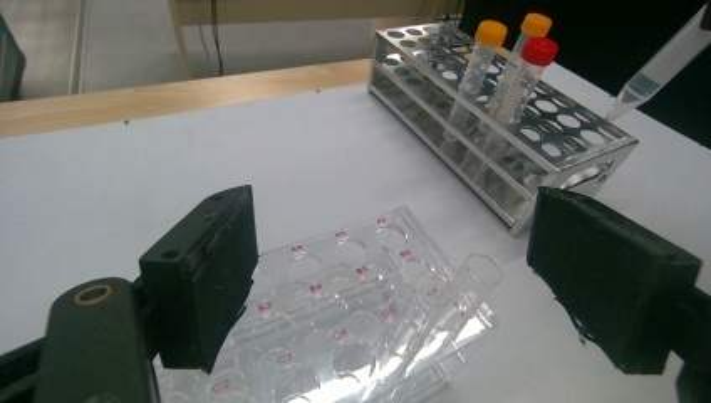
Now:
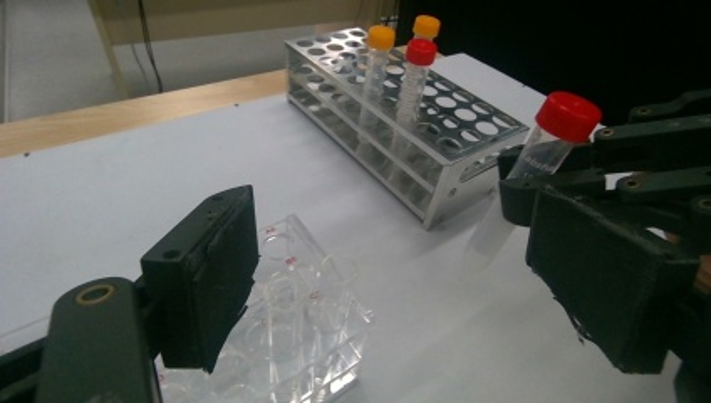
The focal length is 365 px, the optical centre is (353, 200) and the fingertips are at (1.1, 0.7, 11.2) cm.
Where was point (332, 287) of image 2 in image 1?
[452, 286]
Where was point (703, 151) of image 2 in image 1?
out of view
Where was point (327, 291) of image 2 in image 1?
[446, 289]
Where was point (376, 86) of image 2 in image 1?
[474, 83]
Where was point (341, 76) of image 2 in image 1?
[434, 70]
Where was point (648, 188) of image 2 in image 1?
out of view
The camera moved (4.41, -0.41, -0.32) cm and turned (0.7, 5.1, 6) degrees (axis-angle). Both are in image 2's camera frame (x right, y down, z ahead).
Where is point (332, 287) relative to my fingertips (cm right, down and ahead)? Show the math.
In image 1: (452, 286)
Lens distortion: small
Without the rotation = (452, 286) rotated by (-0.7, -5.1, -6) degrees = (427, 280)
Parallax in x = 427 - 332 = 95 px
Pixels from centre = 427 - 353 = 74 px
Depth = (focal length · move right - pixels from centre · move ahead) / parallax = (365 · 4.41 - 74 · (-0.32)) / 95 = (1609.65 - (-23.68)) / 95 = 1633.33 / 95 = 17.2 cm
Right of the camera = (x - centre x) · depth / focal length = (332 - 353) · 17.2 / 365 = -1.0 cm
Down from the camera = (y - centre y) · depth / focal length = (287 - 200) · 17.2 / 365 = 4.1 cm
Offset = (right, down, depth) - fingertips = (-1.0, 4.1, 17.2) - (1.1, 0.7, 11.2) = (-2.1, 3.4, 6.0) cm
If I closed now, would that point be between the fingertips? no
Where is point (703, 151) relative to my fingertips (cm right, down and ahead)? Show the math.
In image 1: out of view, so can't triangulate
Depth ≈ 14.7 cm
Right of the camera = (x - centre x) · depth / focal length = (703 - 353) · 14.7 / 365 = 14.1 cm
Down from the camera = (y - centre y) · depth / focal length = (151 - 200) · 14.7 / 365 = -2.0 cm
Offset = (right, down, depth) - fingertips = (14.1, -2.0, 14.7) - (1.1, 0.7, 11.2) = (13.0, -2.7, 3.5) cm
If I closed now, would that point be between the fingertips? no
